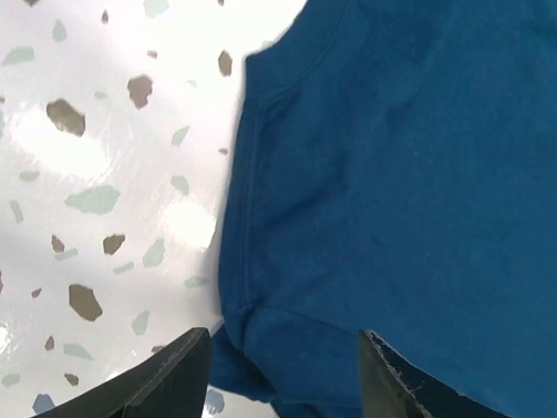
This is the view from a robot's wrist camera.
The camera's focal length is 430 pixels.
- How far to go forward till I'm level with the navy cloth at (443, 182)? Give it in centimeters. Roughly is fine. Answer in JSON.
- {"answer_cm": 17}
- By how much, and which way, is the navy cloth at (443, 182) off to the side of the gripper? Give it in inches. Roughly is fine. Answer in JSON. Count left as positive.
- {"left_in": -4}
